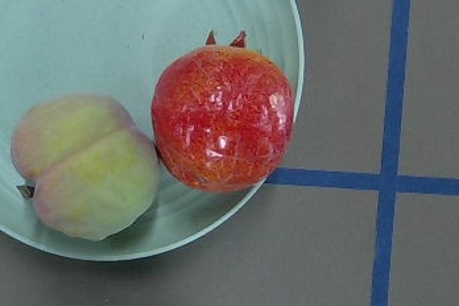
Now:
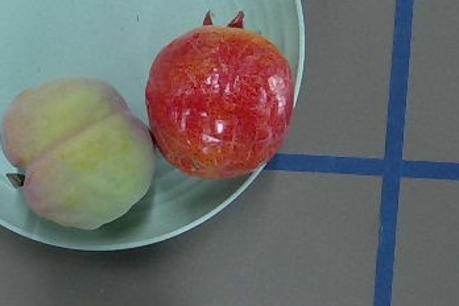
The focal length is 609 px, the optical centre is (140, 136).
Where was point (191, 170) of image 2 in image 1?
[195, 184]
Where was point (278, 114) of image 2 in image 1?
[279, 130]
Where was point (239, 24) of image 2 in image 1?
[241, 43]
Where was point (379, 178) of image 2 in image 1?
[375, 193]
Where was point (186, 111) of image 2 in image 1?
[191, 127]
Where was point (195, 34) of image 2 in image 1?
[199, 54]
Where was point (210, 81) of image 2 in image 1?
[214, 98]
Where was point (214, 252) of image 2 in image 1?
[215, 263]
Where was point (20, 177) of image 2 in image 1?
[30, 189]
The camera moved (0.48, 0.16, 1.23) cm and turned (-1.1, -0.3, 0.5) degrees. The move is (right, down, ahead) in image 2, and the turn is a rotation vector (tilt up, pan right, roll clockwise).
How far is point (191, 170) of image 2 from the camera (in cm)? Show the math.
Match in image 1: (195, 184)
Lens distortion: small
Corrected for the turn = (195, 184) rotated by (1.1, 0.3, -0.5) degrees = (199, 172)
Parallax in x = 199 - 191 = 8 px, too small to triangulate
Estimated depth: about 30.7 cm
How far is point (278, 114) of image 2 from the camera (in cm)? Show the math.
Match in image 1: (279, 130)
Lens distortion: small
Corrected for the turn = (279, 130) rotated by (1.1, 0.3, -0.5) degrees = (282, 117)
Parallax in x = 282 - 278 = 4 px, too small to triangulate
Estimated depth: about 29.3 cm
